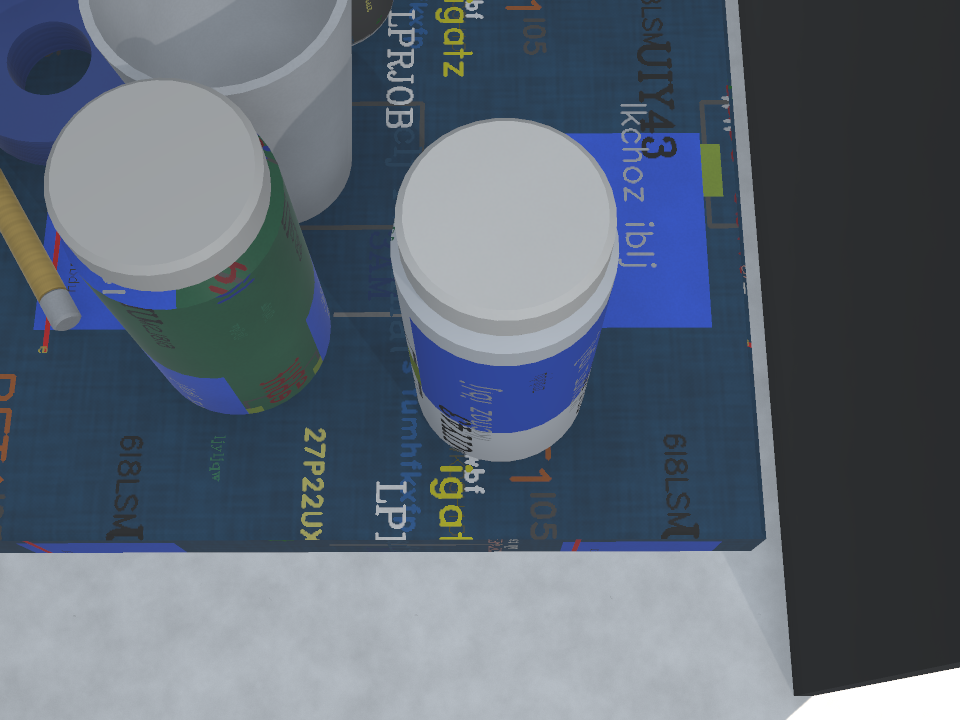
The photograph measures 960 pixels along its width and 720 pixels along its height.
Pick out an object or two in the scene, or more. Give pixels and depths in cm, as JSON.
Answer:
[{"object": "jar", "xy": [190, 241], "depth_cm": 31.1}]

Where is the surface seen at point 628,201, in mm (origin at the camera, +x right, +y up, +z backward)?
(56, 60, -458)

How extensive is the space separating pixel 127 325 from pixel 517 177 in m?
0.129

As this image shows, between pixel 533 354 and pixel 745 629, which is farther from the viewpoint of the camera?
pixel 745 629

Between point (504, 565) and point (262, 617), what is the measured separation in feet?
0.878

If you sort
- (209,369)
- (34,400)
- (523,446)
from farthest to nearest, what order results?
(34,400), (523,446), (209,369)

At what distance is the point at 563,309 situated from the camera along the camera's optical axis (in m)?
0.295

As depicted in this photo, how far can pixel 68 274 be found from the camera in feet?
1.475

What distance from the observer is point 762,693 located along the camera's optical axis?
4.186 feet

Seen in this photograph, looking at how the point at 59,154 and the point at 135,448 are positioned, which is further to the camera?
the point at 135,448

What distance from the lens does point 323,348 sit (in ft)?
1.399

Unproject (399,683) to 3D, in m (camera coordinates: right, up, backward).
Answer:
(-0.085, -0.343, -1.281)

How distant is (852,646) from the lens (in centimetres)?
106.9

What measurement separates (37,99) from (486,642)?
94.9 centimetres

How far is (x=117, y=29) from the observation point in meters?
0.375

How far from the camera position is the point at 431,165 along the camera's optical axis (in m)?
0.303

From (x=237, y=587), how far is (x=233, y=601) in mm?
15

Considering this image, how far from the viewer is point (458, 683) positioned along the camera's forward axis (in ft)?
4.203
